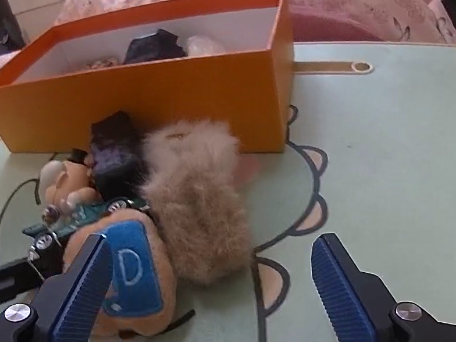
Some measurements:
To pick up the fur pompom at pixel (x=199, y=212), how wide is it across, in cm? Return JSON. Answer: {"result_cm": 3.9}
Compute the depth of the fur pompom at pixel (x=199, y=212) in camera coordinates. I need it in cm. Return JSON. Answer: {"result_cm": 15.2}
